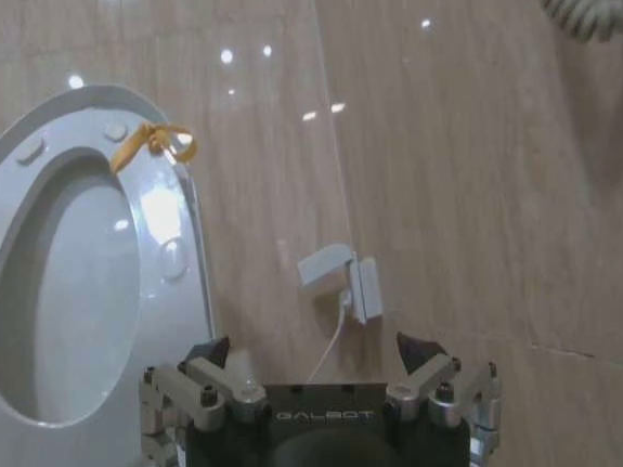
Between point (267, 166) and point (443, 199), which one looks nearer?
point (443, 199)

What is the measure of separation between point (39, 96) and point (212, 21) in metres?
0.422

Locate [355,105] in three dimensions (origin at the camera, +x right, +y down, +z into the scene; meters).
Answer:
(0.081, -0.180, 0.666)

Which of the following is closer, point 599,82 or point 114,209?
point 599,82

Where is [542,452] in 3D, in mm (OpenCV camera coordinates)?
(183, 130, 280)

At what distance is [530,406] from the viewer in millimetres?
288

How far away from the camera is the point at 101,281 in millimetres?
506

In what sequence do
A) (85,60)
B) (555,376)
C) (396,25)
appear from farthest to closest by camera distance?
1. (85,60)
2. (396,25)
3. (555,376)

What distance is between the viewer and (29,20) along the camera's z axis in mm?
803

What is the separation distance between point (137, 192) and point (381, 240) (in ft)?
1.278

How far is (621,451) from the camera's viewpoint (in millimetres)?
215

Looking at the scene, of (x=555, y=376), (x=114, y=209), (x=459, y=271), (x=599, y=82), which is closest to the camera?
(x=599, y=82)

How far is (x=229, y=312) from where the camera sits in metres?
0.795

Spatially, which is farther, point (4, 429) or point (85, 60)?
point (85, 60)

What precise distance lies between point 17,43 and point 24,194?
49.0 centimetres

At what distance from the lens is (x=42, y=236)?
0.519 metres

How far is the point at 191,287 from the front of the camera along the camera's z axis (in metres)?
0.431

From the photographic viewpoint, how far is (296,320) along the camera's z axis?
80.6cm

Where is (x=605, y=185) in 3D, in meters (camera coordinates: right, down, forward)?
(0.168, -0.020, 0.205)

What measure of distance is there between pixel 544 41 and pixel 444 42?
12.6 cm

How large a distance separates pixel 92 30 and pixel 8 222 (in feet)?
1.629

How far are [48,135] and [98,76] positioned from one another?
0.338 meters

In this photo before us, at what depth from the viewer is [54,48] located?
80.4cm
